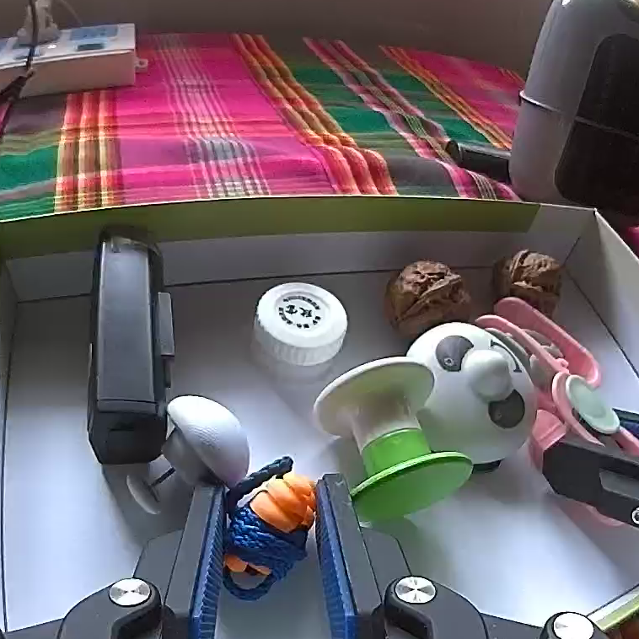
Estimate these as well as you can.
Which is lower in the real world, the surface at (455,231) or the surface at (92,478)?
The surface at (92,478).
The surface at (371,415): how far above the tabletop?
0.024 m.
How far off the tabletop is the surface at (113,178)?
0.000 m.
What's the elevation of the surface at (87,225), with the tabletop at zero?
0.031 m.
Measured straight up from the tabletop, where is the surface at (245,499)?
0.018 m.
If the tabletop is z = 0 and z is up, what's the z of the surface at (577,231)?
0.025 m.
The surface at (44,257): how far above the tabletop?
0.021 m.
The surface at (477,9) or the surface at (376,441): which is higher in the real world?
The surface at (477,9).
